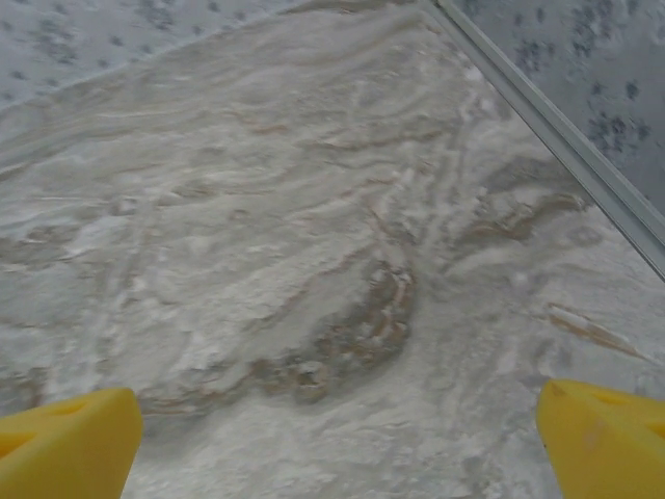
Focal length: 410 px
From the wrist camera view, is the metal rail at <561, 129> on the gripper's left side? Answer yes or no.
no

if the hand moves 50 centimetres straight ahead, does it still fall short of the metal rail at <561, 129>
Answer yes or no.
no

